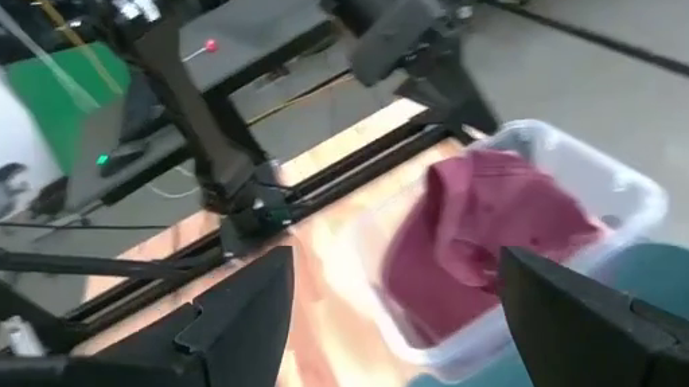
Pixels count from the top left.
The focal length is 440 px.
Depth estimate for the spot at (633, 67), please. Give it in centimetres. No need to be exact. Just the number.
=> 197
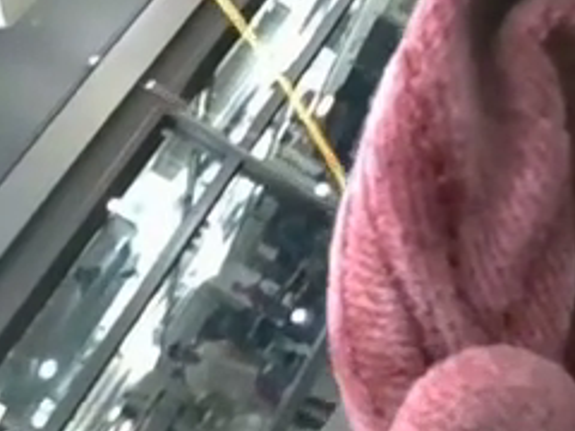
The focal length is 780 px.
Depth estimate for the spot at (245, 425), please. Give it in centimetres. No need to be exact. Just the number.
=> 328
